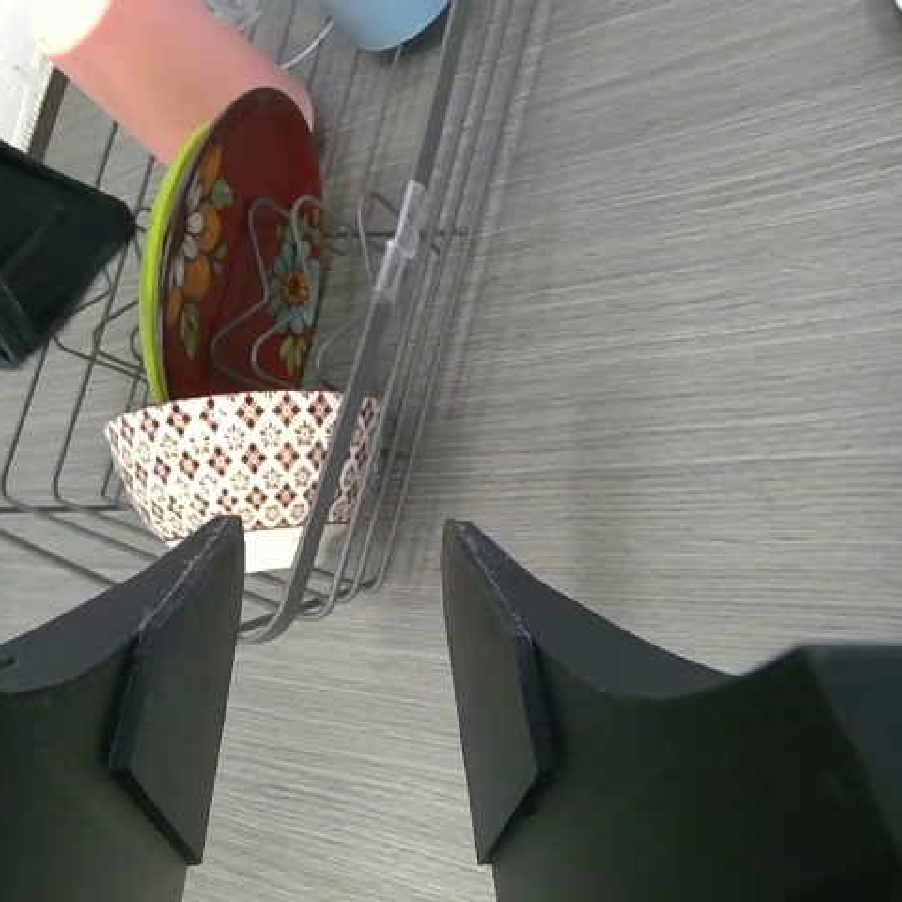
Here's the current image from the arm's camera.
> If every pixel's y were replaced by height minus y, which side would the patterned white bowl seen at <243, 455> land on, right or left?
Left
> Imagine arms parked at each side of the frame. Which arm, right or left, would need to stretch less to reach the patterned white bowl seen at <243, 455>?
Left
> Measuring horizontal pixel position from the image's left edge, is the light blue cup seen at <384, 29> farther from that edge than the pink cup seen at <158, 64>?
Yes
